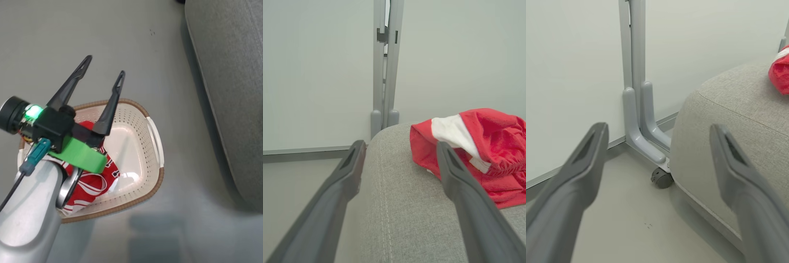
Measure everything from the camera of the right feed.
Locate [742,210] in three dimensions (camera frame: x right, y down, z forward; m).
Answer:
(0.026, 0.024, 0.078)

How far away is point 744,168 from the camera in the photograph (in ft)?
0.27

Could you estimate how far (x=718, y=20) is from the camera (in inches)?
33.89

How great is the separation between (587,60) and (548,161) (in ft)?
0.90

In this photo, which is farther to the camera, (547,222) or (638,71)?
(638,71)

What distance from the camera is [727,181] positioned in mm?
85

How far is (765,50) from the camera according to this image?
3.917 ft

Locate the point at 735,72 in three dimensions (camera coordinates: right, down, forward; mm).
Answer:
(163, -122, 523)

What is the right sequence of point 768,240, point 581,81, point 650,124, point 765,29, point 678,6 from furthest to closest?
point 765,29 > point 650,124 > point 678,6 > point 581,81 > point 768,240

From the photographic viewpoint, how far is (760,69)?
20.48 inches

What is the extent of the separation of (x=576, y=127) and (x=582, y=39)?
0.22m

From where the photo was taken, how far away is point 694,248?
57.2 centimetres

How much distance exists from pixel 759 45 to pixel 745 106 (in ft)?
2.76

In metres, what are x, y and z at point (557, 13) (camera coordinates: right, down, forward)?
(-0.205, -0.243, 0.501)

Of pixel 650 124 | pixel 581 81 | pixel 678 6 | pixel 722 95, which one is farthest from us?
pixel 650 124

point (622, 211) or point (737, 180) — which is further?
point (622, 211)

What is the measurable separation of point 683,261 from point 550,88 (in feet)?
1.55

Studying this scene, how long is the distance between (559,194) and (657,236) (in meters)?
0.57

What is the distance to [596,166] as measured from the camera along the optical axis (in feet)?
0.29

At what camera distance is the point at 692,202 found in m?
0.56

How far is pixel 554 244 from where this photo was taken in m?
0.06

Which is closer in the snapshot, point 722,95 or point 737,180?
point 737,180

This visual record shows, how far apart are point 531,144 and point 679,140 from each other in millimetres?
343
